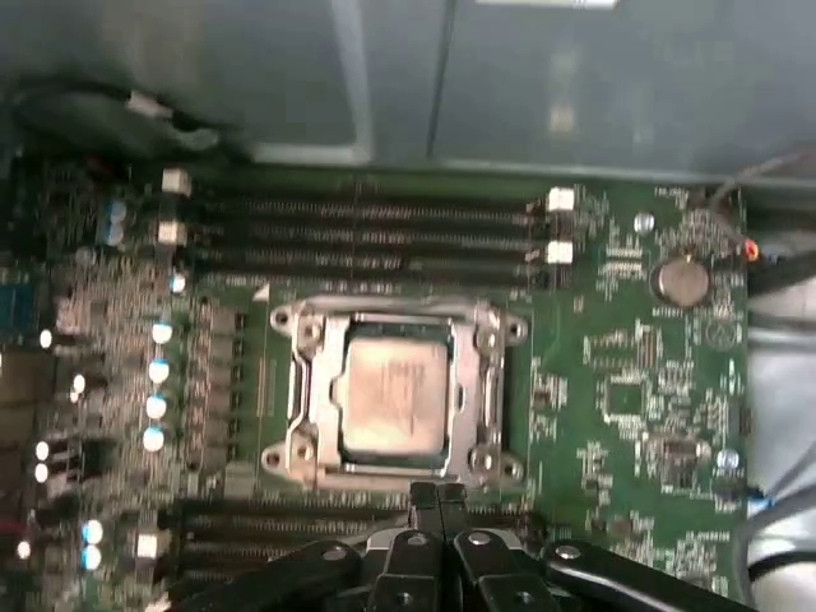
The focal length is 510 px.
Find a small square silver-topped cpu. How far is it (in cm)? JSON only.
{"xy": [395, 394], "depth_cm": 19.4}
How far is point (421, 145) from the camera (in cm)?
18.7
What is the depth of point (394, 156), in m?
0.197
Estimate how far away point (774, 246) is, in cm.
22.4
